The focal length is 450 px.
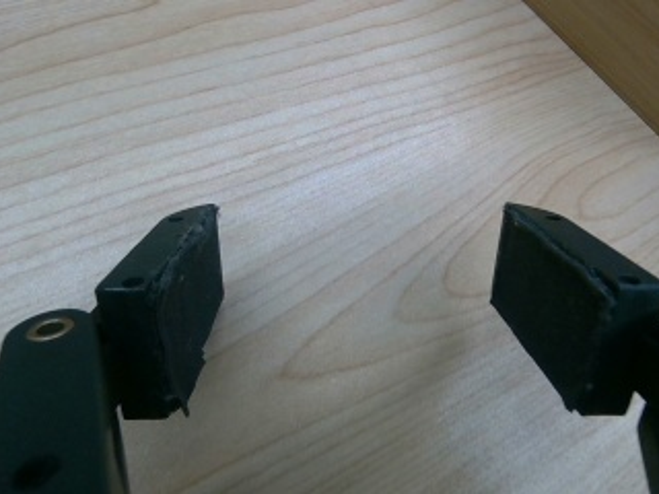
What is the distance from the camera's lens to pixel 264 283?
0.110 metres

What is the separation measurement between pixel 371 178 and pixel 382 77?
1.59 inches

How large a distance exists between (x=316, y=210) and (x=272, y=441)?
5.8 cm

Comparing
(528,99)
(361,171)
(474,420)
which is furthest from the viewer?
(528,99)

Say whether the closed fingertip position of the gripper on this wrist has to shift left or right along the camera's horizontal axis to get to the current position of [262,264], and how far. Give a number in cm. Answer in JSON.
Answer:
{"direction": "left", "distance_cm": 2.7}

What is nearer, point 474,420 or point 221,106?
point 474,420

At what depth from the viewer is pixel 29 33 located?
5.30 inches

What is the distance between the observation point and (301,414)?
0.097m

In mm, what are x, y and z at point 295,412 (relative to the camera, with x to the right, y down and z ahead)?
(-7, 36, 97)

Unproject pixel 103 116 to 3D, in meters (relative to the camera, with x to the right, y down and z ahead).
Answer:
(-0.064, -0.037, 0.125)

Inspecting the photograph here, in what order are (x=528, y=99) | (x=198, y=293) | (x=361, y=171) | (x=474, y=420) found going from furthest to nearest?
(x=528, y=99)
(x=361, y=171)
(x=474, y=420)
(x=198, y=293)

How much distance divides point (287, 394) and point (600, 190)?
0.367 feet

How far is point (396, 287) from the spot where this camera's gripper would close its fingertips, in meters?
0.008

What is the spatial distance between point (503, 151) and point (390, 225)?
0.048 meters

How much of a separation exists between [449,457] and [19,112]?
0.142 m

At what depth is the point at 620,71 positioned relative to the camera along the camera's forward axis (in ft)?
0.496

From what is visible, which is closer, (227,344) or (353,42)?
(227,344)

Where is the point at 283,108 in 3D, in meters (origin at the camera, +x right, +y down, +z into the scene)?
(-0.014, -0.042, 0.135)

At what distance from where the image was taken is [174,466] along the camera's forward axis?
3.54 inches

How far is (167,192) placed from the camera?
117 millimetres

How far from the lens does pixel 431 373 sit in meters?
0.105

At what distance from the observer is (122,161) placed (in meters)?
0.119

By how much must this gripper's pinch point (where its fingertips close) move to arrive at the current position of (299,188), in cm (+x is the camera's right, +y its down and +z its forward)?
(-1.8, -2.3, 1.1)

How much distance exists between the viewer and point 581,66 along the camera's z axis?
6.31 inches

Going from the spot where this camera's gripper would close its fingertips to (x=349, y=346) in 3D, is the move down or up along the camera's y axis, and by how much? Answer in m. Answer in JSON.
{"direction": "down", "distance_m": 0.017}

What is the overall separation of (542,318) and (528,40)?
0.140 metres

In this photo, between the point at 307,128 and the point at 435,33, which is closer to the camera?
the point at 307,128
